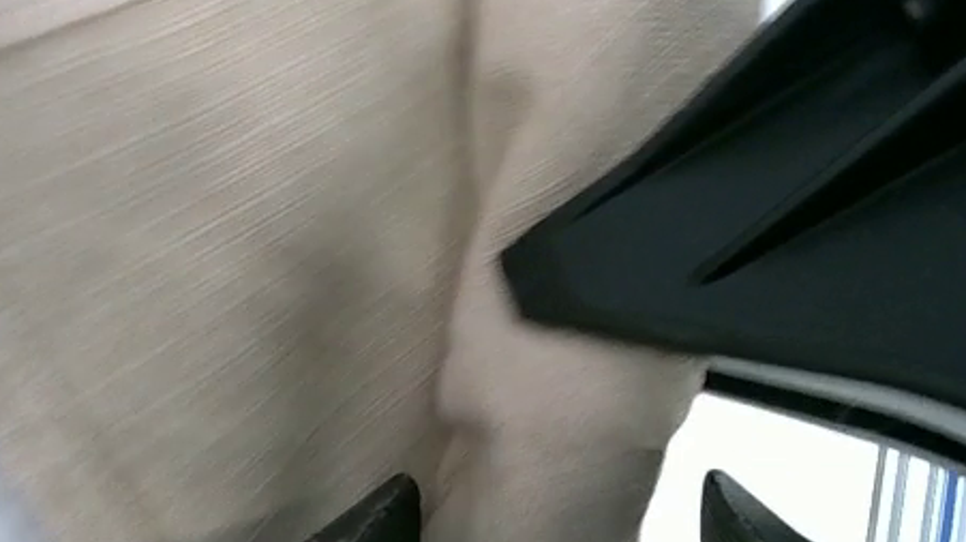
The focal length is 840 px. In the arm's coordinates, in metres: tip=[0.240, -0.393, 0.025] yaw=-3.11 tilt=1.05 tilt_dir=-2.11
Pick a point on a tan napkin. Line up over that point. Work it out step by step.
Tan napkin: at (185, 232)
Going straight down, the gripper lands at: (548, 489)
Gap right in the image ≈ -0.056 m
Gap up in the image ≈ 0.043 m
Image right, in the arm's axes = (cos(yaw), sin(yaw)) = (cos(-3.11), sin(-3.11)) = (-1.000, -0.032)
Image up, in the arm's axes = (-sin(yaw), cos(yaw)) = (0.032, -1.000)
Move = gap right * image right + gap up * image up = -0.056 * (-1.000, -0.032) + 0.043 * (0.032, -1.000) = (0.057, -0.041) m
Target = tip + move = (0.240, -0.393) + (0.057, -0.041) = (0.297, -0.434) m
Length of the move = sqrt(0.057^2 + (-0.041)^2) = 0.070 m
Lined up to begin with (within 0.02 m)? 0.070 >= 0.02, so no
